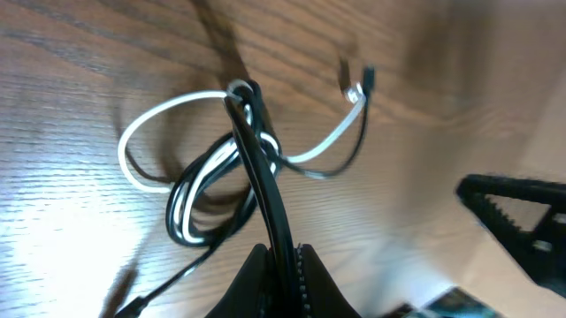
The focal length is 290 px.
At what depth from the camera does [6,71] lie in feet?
0.428

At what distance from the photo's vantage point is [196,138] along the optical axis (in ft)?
0.647

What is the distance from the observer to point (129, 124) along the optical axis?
16.9 centimetres

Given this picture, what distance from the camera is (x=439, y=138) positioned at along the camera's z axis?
1.379 feet

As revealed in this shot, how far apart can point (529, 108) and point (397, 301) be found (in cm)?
51.9

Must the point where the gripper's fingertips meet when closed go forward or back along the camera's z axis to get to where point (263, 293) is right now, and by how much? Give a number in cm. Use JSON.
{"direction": "back", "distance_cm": 2.0}

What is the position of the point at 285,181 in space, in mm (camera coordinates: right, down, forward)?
(0, 20, 264)

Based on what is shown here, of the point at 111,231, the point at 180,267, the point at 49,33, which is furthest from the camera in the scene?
the point at 180,267

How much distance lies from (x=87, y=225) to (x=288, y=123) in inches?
6.21

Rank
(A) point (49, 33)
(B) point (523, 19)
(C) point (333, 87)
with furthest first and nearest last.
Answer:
(B) point (523, 19) → (C) point (333, 87) → (A) point (49, 33)

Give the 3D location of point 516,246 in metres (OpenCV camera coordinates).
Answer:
(0.161, 0.061, 0.198)

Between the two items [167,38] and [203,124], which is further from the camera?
[203,124]

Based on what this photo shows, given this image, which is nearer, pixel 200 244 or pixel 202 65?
pixel 202 65

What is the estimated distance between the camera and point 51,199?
0.159 m

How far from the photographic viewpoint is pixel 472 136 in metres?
0.499

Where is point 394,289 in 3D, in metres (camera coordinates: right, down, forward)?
(0.211, 0.250, 0.550)

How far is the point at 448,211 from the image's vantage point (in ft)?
1.874

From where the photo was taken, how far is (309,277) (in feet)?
0.230

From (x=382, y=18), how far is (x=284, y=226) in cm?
24.8

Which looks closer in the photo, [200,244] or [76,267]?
[76,267]

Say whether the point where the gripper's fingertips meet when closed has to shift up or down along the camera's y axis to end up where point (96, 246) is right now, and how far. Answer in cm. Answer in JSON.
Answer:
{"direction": "down", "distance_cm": 2.3}

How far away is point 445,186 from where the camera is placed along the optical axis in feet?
1.663

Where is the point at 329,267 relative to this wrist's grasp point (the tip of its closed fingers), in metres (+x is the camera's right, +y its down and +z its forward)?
(0.058, 0.106, 0.275)

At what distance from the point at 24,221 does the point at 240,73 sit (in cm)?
15.2

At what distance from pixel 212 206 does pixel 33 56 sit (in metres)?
0.140

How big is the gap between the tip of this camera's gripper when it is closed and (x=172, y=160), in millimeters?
127

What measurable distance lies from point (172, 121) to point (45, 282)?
0.408 ft
